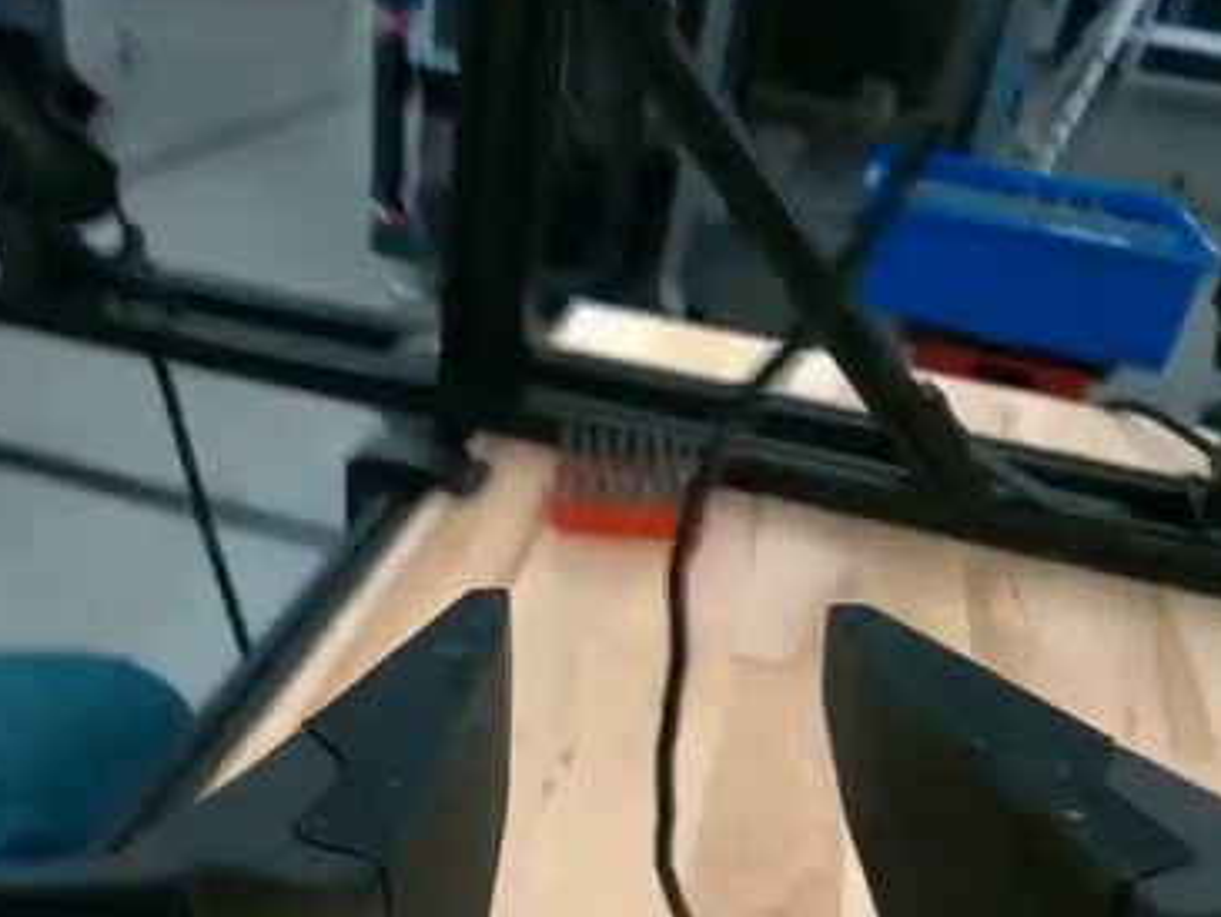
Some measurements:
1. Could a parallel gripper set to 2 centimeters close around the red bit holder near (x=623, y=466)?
no
